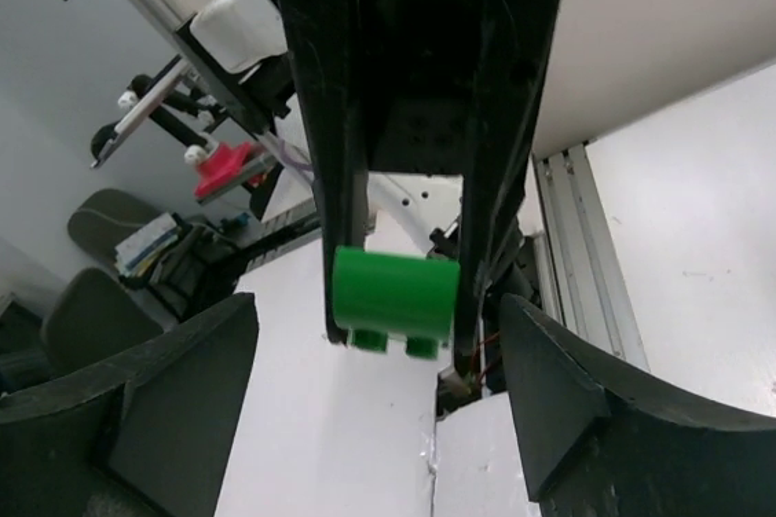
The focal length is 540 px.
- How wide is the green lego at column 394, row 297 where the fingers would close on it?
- ~3.2 cm.
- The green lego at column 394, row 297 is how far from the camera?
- ~14.2 cm.
